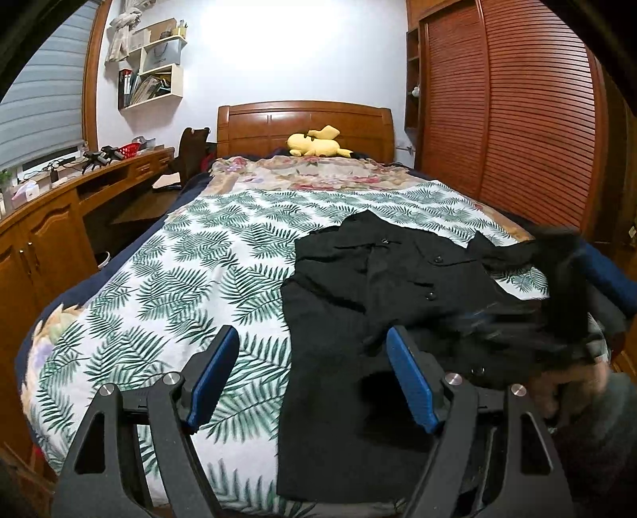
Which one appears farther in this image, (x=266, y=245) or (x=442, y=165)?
(x=442, y=165)

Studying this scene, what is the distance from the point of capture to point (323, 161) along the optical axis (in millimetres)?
1513

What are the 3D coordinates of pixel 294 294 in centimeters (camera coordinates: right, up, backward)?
(-3.0, -4.1, -39.4)

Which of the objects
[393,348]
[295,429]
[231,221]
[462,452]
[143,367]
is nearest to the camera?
[462,452]

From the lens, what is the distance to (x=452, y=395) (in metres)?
0.065

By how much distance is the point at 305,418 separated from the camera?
202 mm

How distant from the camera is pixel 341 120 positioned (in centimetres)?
168.4

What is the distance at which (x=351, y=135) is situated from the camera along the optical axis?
1730mm

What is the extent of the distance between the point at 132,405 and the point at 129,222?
1.296 m

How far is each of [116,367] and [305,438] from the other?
26.2cm

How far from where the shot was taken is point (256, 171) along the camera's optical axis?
1.373 m

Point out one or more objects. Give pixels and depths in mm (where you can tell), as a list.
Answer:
- leaf-print bedspread [191, 279]: 439 mm
- wooden headboard [304, 123]: 1651 mm
- black button-up shirt [378, 287]: 422 mm
- louvred wardrobe [517, 119]
- yellow plush toy [318, 145]: 1580 mm

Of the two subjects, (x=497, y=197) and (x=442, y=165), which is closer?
(x=497, y=197)

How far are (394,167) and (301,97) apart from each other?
0.924m

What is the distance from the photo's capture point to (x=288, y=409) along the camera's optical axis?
0.211 m

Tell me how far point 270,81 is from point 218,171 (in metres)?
0.928

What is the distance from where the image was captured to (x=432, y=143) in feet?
4.650

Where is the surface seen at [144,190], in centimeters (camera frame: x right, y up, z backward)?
(-111.7, 51.9, -129.7)
